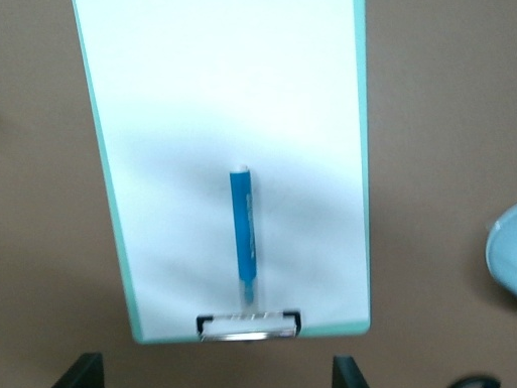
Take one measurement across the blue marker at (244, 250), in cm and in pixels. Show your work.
Real span ≈ 12.9 cm
Edges: (239, 166), (249, 308)
Span in the image = sqrt((249 - 239)^2 + (308 - 166)^2) = 142 px
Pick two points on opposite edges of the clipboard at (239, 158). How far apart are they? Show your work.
Real span ≈ 22.3 cm
Edges: (102, 162), (367, 156)
Span in the image = sqrt((367 - 102)^2 + (162 - 156)^2) = 265 px
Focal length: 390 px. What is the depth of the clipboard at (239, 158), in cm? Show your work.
Depth = focal length * real span / span in the image = 390 * 22.3 / 265 = 32.8 cm
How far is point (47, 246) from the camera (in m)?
0.36
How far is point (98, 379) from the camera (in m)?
0.14
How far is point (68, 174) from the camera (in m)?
0.34
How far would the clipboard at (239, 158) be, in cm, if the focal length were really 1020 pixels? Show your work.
Depth = focal length * real span / span in the image = 1020 * 22.3 / 265 = 85.8 cm
